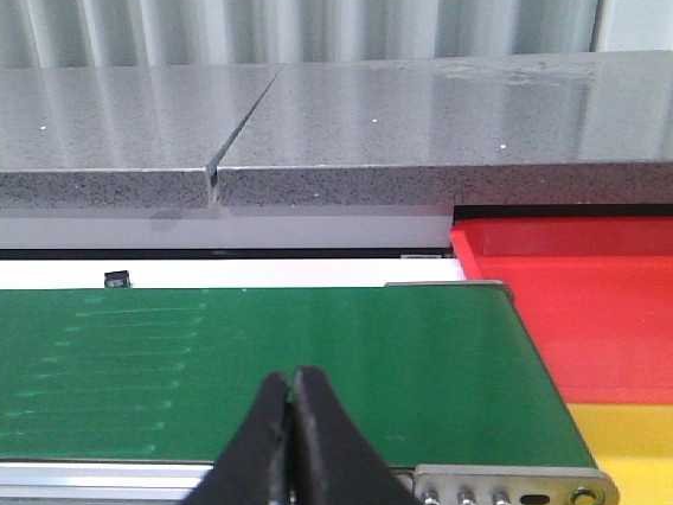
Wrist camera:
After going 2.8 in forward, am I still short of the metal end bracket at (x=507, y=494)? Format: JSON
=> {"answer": true}
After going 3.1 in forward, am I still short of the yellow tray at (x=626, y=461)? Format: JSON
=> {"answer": true}
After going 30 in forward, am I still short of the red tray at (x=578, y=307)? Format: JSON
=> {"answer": false}
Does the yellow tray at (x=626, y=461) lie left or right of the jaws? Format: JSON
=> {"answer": "right"}
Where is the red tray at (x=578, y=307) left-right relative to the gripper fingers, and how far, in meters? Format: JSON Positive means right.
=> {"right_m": 0.223}
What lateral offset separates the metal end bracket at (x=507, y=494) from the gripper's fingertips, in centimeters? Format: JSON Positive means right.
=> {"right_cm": 8.4}
